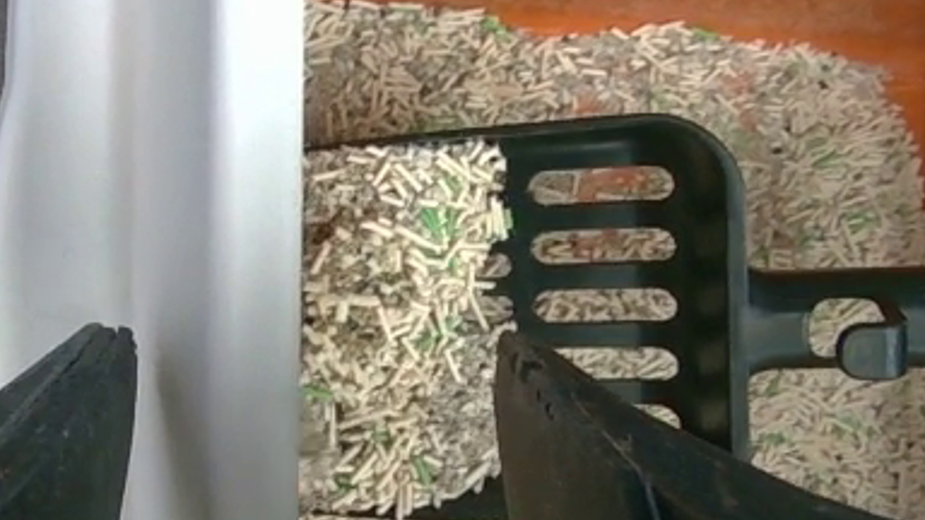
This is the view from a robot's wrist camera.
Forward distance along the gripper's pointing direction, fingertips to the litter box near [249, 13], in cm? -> Around 1.5 centimetres
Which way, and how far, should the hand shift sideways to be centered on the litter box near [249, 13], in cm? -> Left 0.7 centimetres
